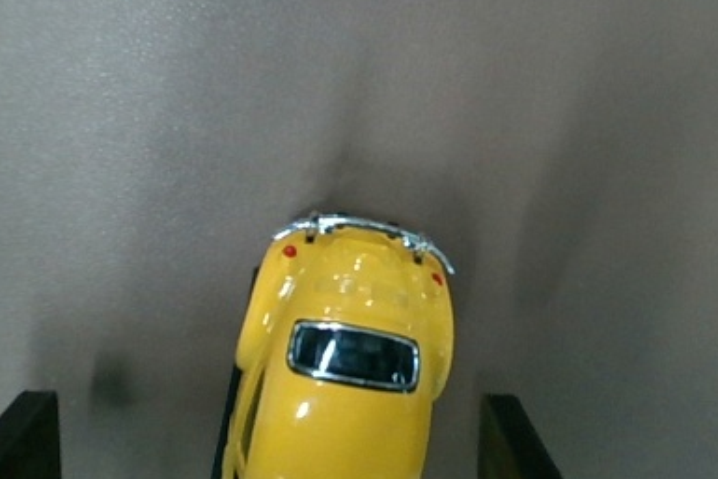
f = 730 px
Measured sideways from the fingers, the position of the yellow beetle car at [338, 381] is 1.4 centimeters to the right.
